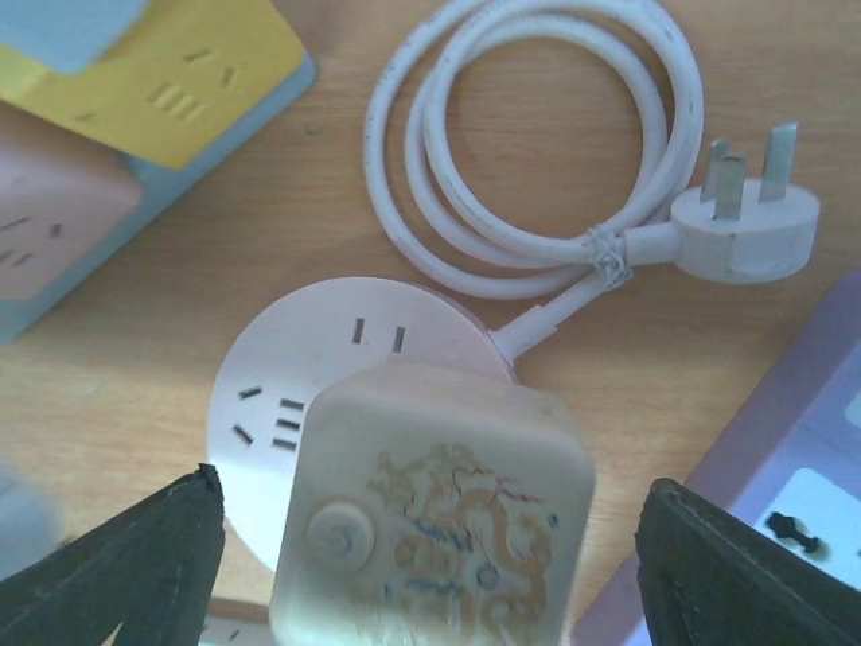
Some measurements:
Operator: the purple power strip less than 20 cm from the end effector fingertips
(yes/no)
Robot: yes
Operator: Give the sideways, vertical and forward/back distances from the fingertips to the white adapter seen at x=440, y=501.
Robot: 0.2 cm right; 0.0 cm up; 0.1 cm forward
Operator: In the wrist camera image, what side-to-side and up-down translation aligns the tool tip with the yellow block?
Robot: 6.0 cm left; 7.3 cm up
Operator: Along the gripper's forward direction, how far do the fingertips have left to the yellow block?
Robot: 7.8 cm
